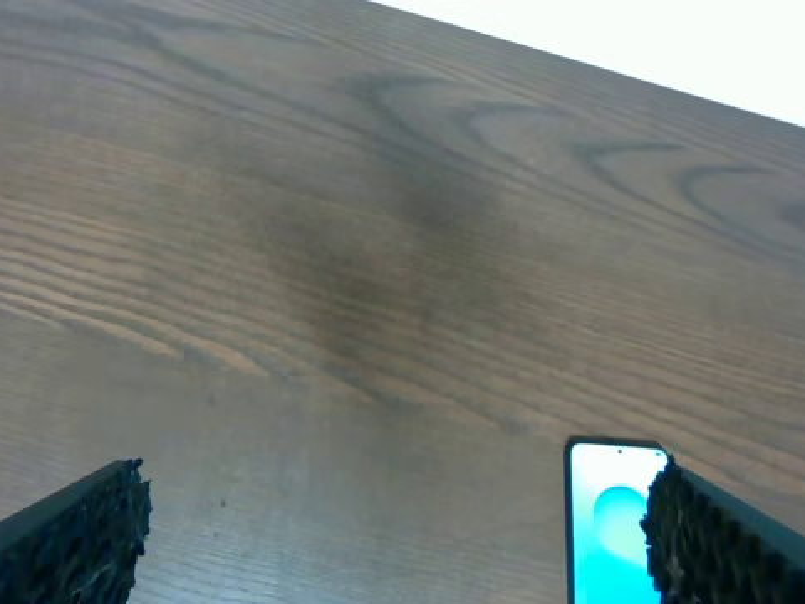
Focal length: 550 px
Prompt: How far from the camera would you say the phone is?
Response: 0.375 meters

Prompt: Is the phone located on the left relative to the gripper in this image?
Response: no

